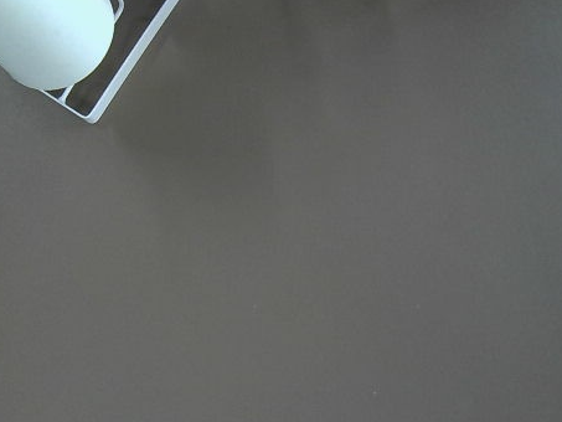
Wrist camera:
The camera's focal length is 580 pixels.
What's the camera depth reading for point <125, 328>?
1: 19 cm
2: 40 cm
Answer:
2
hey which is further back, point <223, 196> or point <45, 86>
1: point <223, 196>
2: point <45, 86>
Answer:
1
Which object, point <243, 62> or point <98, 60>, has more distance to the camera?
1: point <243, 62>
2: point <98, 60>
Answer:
1
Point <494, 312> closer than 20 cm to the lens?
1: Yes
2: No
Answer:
2
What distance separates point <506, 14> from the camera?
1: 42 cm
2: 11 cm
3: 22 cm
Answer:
1
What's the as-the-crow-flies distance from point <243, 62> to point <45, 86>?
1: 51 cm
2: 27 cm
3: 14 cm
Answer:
3
